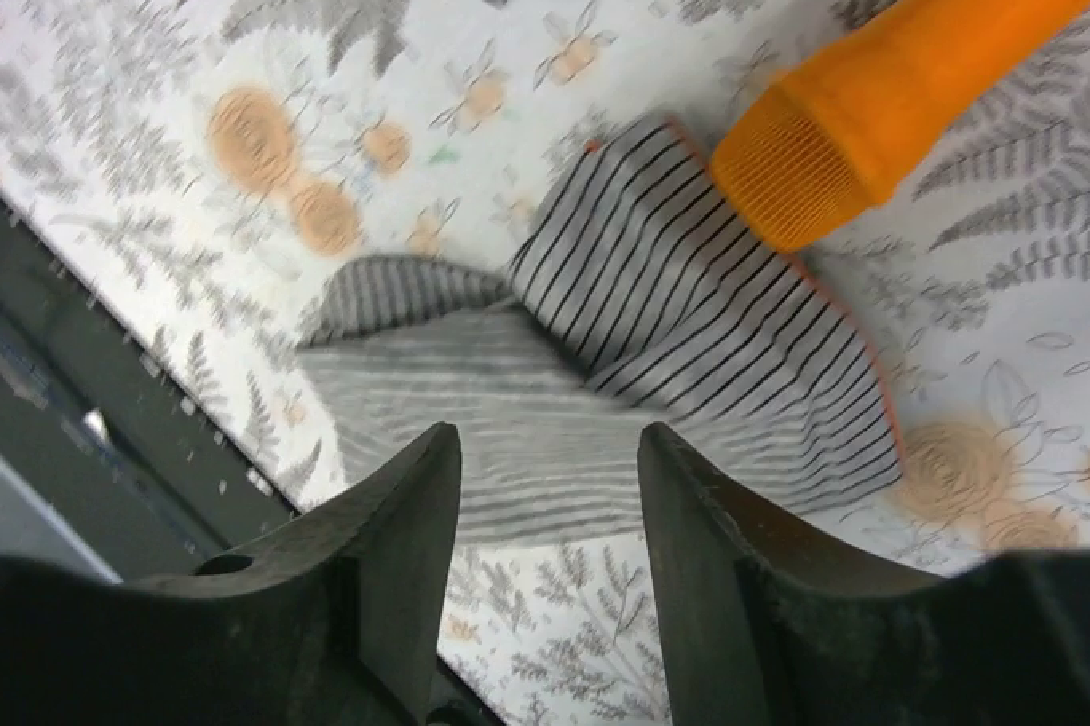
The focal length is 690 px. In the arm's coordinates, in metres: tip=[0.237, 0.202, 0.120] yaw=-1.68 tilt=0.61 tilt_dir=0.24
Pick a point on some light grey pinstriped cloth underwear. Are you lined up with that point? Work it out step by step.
Light grey pinstriped cloth underwear: pixel (647, 319)
Going straight down, the gripper lands at: (608, 334)
Error right in the image: about 0.011 m
Error up in the image: about 0.006 m
Image right, in the arm's axes = (cos(yaw), sin(yaw)) = (cos(-1.68), sin(-1.68)) = (-0.109, -0.994)
Image up, in the arm's axes = (-sin(yaw), cos(yaw)) = (0.994, -0.109)
Move = error right * image right + error up * image up = 0.011 * (-0.109, -0.994) + 0.006 * (0.994, -0.109) = (0.005, -0.012) m
New position = tip + move = (0.237, 0.202) + (0.005, -0.012) = (0.242, 0.190) m
Length of the move = sqrt(0.005^2 + (-0.012)^2) = 0.013 m
Lined up (within 0.02 m)? 0.013 < 0.02, so yes
